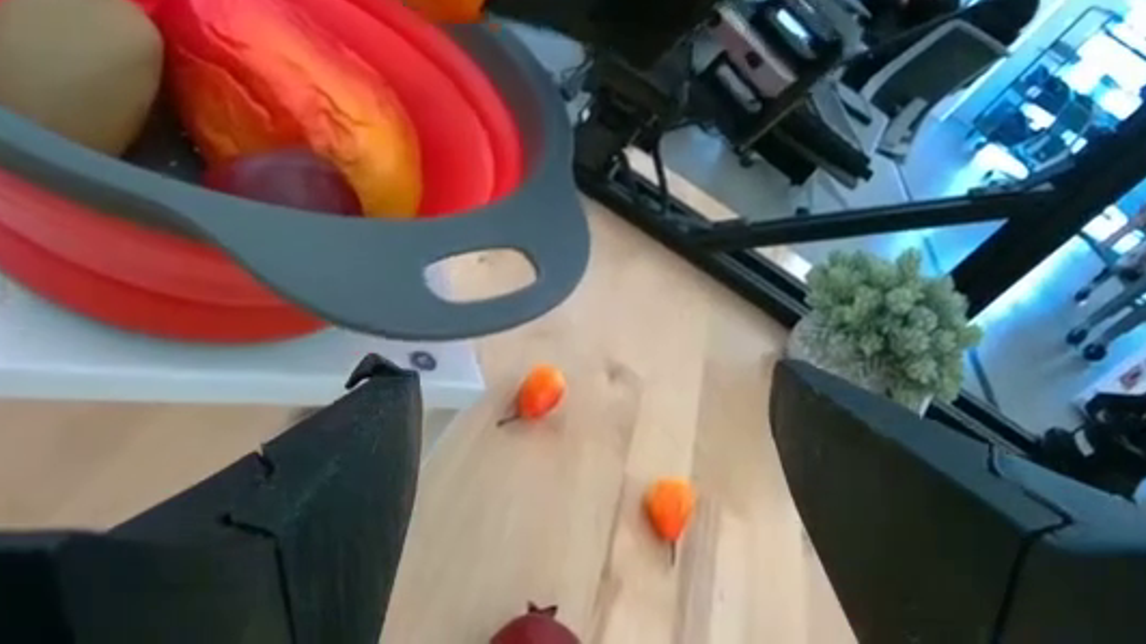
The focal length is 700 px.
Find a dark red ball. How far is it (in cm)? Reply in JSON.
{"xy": [276, 184], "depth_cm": 18.3}
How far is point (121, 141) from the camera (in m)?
0.202
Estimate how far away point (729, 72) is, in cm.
25.4
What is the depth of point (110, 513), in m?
0.282
